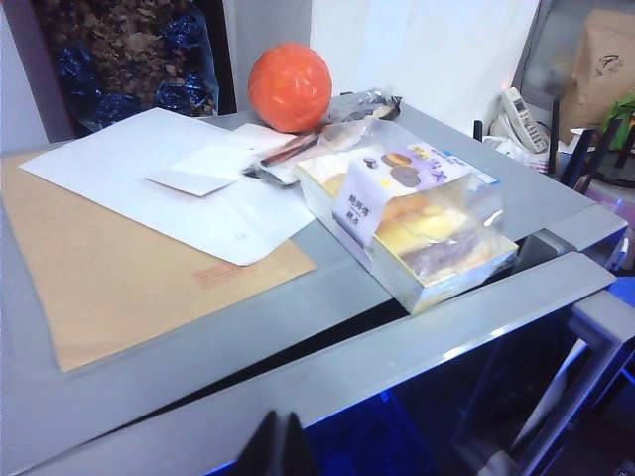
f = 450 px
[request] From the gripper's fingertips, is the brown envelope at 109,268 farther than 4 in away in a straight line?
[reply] yep
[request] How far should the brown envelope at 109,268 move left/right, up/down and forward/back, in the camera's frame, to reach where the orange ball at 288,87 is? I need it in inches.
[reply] 3.7 in right, then 5.8 in up, then 4.9 in forward
